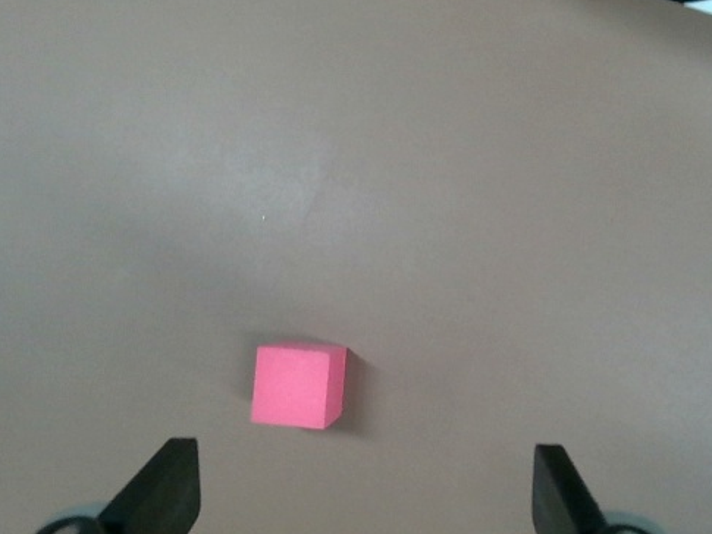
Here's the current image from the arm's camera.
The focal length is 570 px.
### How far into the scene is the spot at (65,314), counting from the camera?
22.0 inches

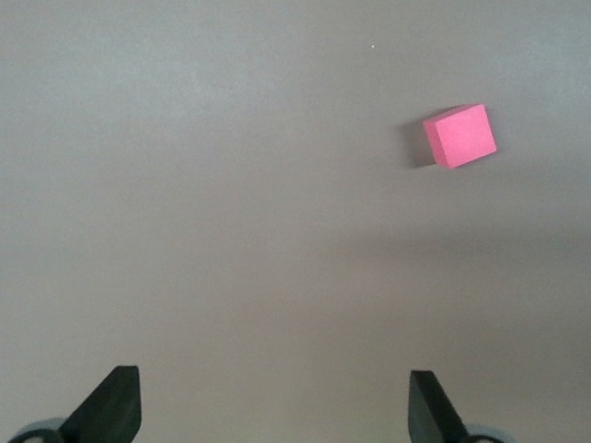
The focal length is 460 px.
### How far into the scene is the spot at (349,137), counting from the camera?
23.6 inches

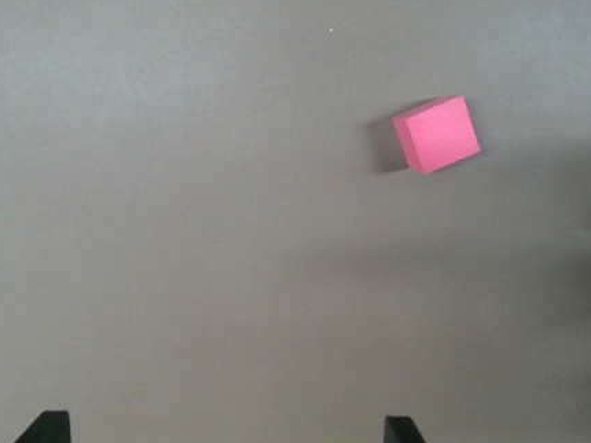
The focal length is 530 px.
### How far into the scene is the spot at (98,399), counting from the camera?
25.6 inches

